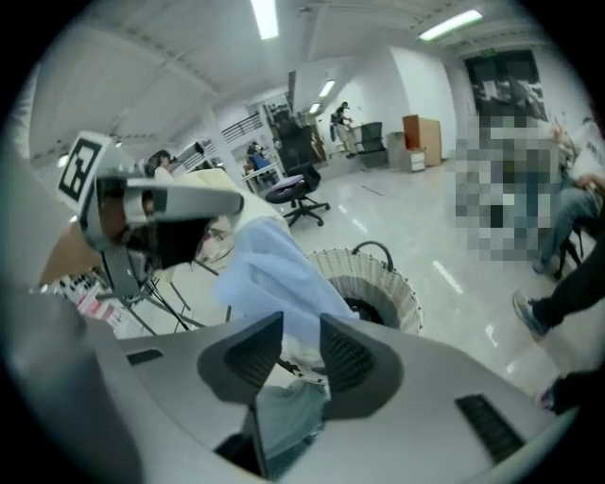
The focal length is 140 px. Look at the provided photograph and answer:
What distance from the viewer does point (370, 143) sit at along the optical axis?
7.818 ft

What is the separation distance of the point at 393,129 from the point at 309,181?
9.158 ft

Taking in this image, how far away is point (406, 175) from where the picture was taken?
1.99 metres

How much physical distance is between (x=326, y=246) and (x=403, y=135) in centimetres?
271.7

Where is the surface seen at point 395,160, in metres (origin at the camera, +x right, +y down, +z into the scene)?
(1.764, -1.647, 2.298)

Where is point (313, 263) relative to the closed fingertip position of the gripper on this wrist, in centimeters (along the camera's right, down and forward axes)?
(3.4, 2.0, 41.8)

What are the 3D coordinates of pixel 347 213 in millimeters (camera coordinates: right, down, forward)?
(472, -349, 1570)

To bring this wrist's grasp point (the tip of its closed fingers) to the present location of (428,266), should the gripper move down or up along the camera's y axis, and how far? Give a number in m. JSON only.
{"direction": "down", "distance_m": 0.086}

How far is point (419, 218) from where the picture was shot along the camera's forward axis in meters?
1.08

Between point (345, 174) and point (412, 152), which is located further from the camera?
point (345, 174)

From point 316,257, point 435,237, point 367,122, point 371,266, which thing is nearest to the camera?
point 371,266

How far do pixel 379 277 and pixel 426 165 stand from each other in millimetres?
3079

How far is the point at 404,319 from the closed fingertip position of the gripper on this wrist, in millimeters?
391

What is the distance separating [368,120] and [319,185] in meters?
2.41

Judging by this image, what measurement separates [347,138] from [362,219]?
12.000ft

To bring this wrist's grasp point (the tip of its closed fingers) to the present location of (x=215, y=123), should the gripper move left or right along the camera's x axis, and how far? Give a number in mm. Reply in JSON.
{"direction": "left", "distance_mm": 1990}

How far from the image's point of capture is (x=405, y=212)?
1.22 metres

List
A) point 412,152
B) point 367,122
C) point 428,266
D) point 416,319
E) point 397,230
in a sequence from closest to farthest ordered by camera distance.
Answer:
point 416,319
point 428,266
point 397,230
point 412,152
point 367,122

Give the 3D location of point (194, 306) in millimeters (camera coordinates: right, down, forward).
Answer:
(-1127, 636, 1148)

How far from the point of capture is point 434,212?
1.06 meters

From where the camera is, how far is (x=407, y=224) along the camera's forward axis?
1075mm

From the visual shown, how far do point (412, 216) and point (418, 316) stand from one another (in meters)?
1.21

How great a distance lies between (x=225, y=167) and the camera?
2.73 metres

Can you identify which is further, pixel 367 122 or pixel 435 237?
pixel 367 122

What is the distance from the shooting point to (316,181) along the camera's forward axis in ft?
4.57

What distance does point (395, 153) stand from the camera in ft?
7.30

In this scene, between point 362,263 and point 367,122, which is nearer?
point 362,263
